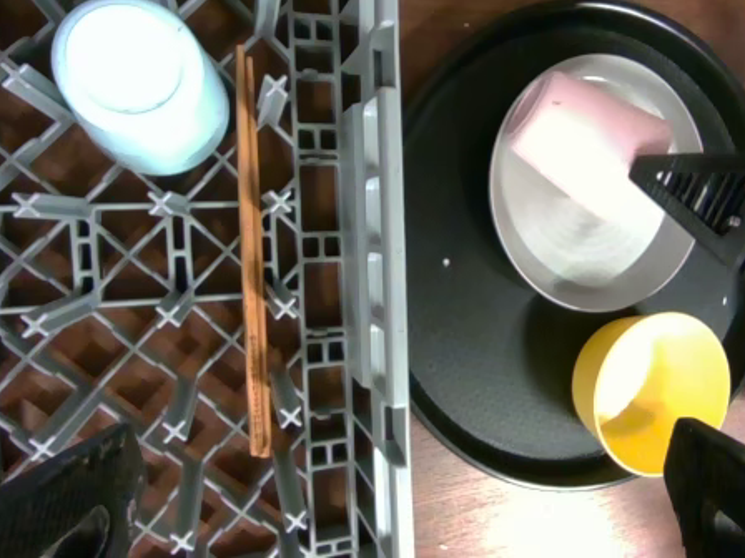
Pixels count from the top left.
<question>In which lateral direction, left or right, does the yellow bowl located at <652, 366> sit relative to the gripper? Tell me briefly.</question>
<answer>Right.</answer>
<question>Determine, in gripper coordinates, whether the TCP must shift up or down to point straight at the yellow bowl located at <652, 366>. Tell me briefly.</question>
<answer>Move the gripper down.</answer>
